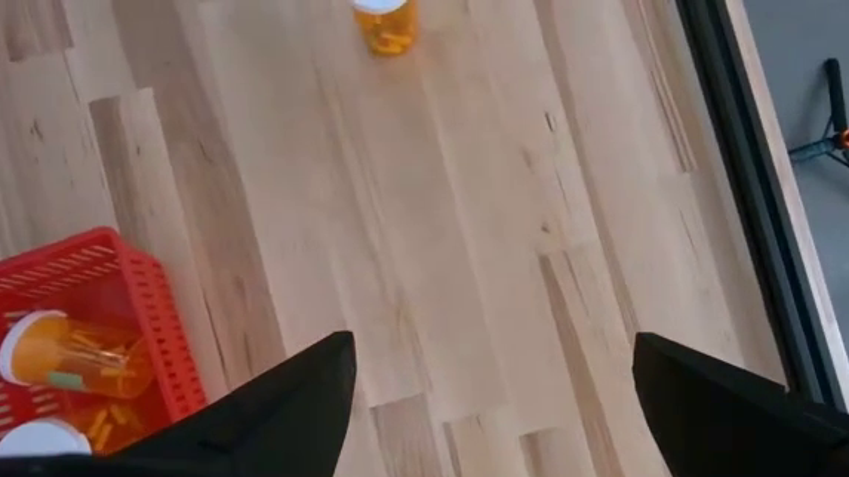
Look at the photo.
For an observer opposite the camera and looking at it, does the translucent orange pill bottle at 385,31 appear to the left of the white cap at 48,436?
yes

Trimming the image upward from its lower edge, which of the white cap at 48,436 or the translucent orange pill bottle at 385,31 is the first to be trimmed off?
the white cap

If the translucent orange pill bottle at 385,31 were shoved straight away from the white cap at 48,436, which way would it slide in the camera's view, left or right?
right

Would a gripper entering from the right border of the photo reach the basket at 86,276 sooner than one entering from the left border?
no

